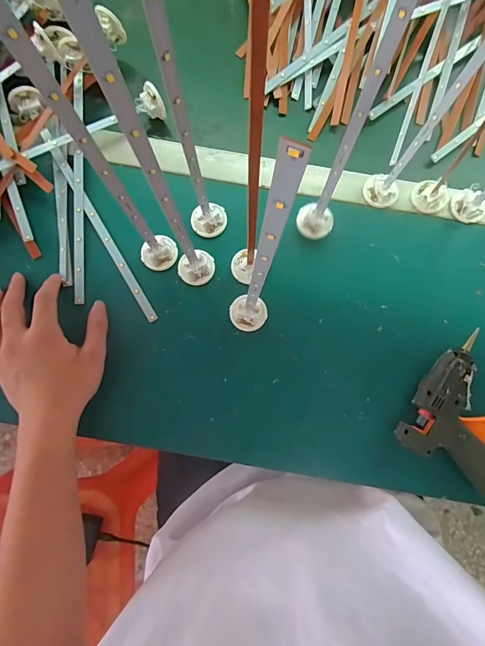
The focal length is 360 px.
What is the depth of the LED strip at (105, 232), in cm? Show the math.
Endpoints: (54, 151), (154, 321)
True size ≈ 21.5 cm
Apparent size = √((154 - 54)² + (321 - 151)²) = 197 px
Depth = focal length · true size / apparent size = 360 · 21.5 / 197 = 39.3 cm
